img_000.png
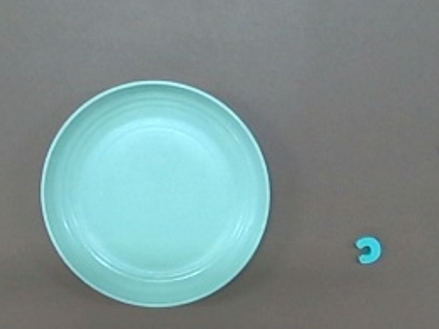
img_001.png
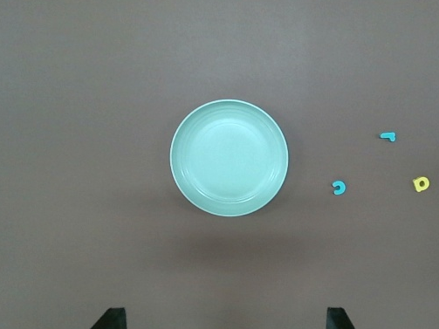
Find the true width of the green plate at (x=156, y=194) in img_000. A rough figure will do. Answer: Side to side, the width of the green plate at (x=156, y=194) in img_000 is about 0.20 m.
